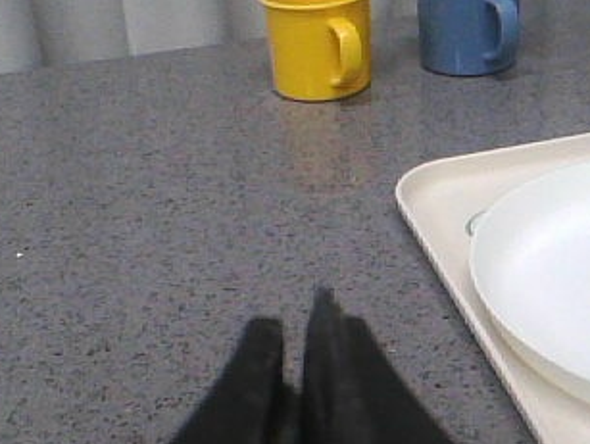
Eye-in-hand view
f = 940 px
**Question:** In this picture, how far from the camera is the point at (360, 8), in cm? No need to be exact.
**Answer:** About 60 centimeters from the camera.

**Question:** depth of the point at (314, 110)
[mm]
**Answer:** The camera is 615 millimeters from the point at (314, 110).

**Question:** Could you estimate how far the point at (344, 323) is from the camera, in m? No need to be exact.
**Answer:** That's 0.12 meters.

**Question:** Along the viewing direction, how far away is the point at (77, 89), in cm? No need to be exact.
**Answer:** 69 centimeters, roughly.

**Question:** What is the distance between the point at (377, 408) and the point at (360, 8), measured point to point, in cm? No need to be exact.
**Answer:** It comes to 53 centimeters.

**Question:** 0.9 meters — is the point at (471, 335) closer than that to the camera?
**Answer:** yep

